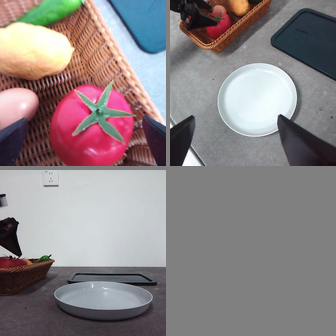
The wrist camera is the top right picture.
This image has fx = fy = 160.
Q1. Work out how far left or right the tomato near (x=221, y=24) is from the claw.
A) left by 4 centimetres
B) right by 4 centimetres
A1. A)

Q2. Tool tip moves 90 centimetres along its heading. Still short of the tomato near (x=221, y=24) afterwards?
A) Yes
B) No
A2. B)

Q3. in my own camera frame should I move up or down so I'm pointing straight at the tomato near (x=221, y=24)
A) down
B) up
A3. B)

